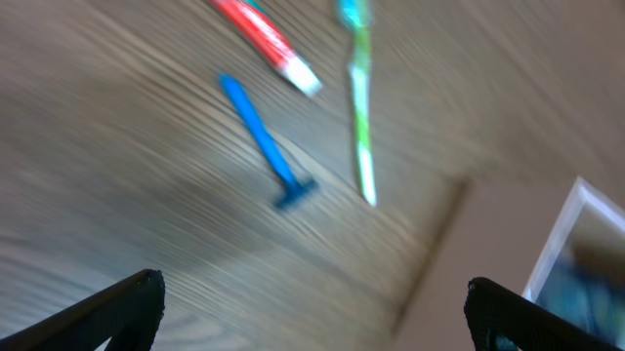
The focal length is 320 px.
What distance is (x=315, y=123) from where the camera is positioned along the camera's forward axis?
0.276 metres

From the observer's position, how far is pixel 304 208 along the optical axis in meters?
0.278

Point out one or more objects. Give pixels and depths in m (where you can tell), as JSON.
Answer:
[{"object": "razor", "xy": [261, 141], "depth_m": 0.250}, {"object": "container wall", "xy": [561, 243]}]

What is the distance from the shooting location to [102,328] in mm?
69

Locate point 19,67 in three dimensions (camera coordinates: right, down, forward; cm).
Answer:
(-20.0, -7.4, 21.3)

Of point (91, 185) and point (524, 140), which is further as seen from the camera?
point (524, 140)

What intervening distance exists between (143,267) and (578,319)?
397 mm

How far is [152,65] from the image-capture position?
0.775 feet

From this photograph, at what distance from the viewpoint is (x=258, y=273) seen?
270 mm

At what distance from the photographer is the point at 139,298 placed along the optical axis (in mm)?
83

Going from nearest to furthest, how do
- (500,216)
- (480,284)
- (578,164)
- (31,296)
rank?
(480,284), (31,296), (500,216), (578,164)

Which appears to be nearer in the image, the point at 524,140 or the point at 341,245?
the point at 341,245

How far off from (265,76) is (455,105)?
19.2 cm

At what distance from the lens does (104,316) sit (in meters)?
0.069

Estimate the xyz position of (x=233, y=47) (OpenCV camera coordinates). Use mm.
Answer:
(-64, -103, 252)

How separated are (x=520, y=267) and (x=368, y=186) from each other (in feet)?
0.434

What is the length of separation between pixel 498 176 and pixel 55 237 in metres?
0.403

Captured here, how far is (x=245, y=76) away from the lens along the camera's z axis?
0.840ft
